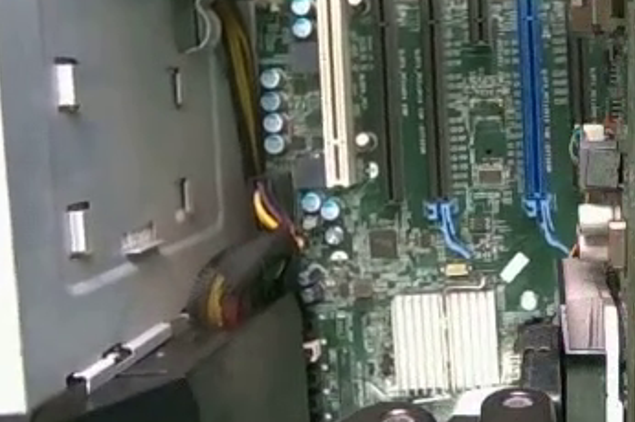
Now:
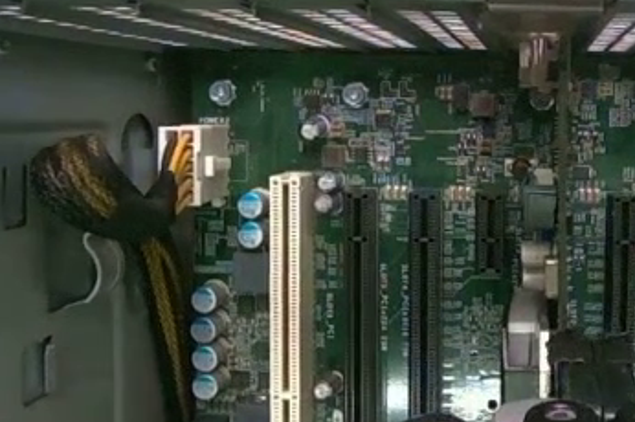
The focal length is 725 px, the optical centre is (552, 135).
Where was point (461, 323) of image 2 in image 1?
[461, 91]
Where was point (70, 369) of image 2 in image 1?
[189, 98]
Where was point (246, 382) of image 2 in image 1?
[303, 145]
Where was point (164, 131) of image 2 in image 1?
out of view
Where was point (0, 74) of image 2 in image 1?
out of view
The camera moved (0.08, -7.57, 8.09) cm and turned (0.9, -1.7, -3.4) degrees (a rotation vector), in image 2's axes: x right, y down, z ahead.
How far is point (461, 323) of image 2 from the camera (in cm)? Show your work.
Match in image 1: (461, 91)
Lens distortion: small
With the camera's turn undone = (461, 91) rotated by (-0.9, 1.7, 3.4) degrees = (485, 98)
Disparity in y = 98 - 323 = -225 px
Pixels from centre = 98 - 135 = -37 px
Depth = (focal length · move down - pixels from centre · move ahead) / disparity = (725 · (-7.57) - (-37) · 8.09) / (-225) = (-5488.25 - (-299.33)) / (-225) = -5188.92 / (-225) = 23.1 cm
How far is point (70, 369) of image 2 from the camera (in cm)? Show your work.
Match in image 1: (189, 98)
Lens distortion: too large to triangulate
Depth ≈ 18.1 cm
